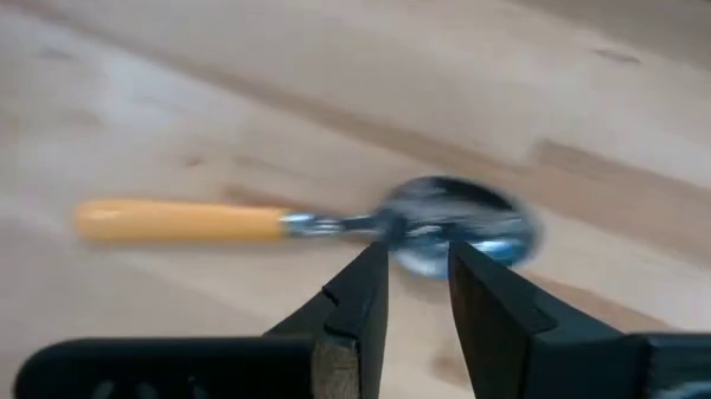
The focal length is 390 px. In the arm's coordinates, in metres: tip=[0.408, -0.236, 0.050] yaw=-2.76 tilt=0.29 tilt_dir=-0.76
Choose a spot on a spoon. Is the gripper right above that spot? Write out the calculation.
Spoon: pixel (403, 227)
Spot straight below the gripper: (427, 225)
Offset right in the picture ≈ -0.009 m
Offset up in the picture ≈ -0.002 m
Picture right, in the arm's axes = (cos(yaw), sin(yaw)) = (cos(-2.76), sin(-2.76)) = (-0.928, -0.372)
Picture up, in the arm's axes = (-sin(yaw), cos(yaw)) = (0.372, -0.928)
Move = offset right × picture right + offset up × picture up = -0.009 × (-0.928, -0.372) + (-0.002) × (0.372, -0.928) = (0.008, 0.005) m
New position = tip + move = (0.408, -0.236) + (0.008, 0.005) = (0.416, -0.231) m
Length of the move = √(0.008² + 0.005²) = 0.009 m
Lined up (within 0.02 m)? 0.009 < 0.02, so yes
